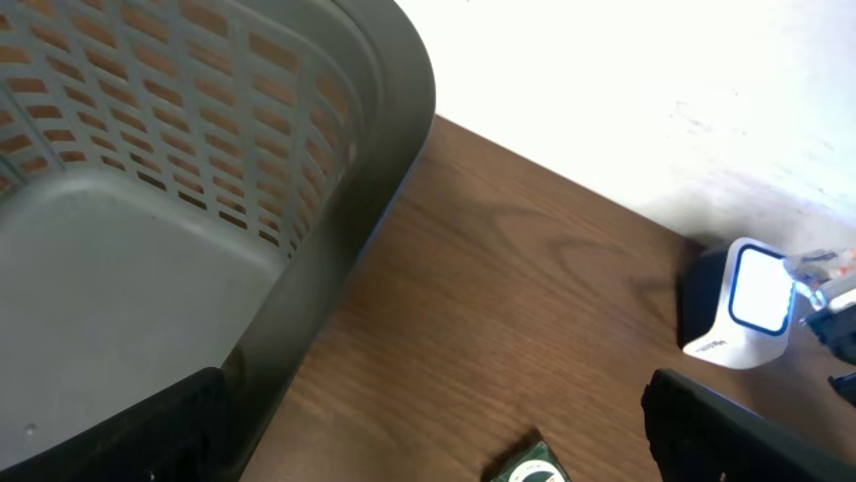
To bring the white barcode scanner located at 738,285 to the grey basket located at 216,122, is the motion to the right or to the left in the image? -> left
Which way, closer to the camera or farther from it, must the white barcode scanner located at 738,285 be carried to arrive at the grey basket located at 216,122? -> closer
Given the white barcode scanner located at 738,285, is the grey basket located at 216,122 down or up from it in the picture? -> up
